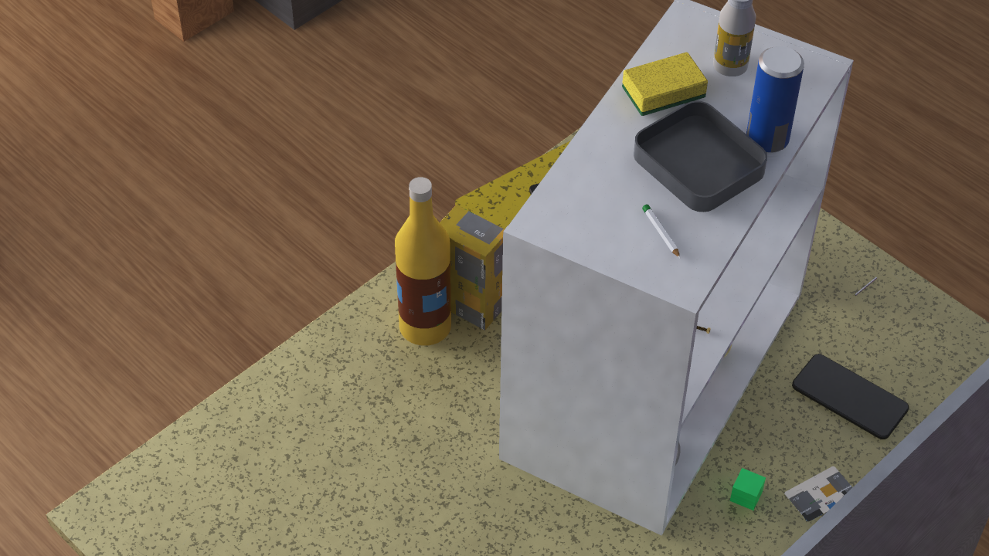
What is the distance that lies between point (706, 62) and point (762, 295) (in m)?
0.483

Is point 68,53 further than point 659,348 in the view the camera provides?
Yes

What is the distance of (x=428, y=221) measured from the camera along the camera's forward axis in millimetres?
2407

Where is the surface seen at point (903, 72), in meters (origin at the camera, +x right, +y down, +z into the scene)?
(0.893, -0.449, 3.896)

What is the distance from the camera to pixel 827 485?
7.976ft

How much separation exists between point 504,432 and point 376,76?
1.632 m

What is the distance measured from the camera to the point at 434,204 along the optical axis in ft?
11.936

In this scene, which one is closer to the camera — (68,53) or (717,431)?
(717,431)

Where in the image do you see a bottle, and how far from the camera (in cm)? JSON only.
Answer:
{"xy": [423, 271], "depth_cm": 244.9}

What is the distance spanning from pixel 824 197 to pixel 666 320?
169.6 centimetres

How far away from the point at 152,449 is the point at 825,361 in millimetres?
957

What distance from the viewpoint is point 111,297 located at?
347.5 centimetres

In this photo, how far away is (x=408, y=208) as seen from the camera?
3.631 metres

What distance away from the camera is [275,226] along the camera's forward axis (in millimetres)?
3596

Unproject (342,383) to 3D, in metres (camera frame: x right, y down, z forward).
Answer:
(-0.216, 0.150, 2.534)

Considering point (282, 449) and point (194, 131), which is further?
point (194, 131)

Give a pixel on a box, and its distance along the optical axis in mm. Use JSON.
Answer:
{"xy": [474, 266], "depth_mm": 2500}

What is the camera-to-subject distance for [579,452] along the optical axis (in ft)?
7.668

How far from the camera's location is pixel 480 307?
100.85 inches
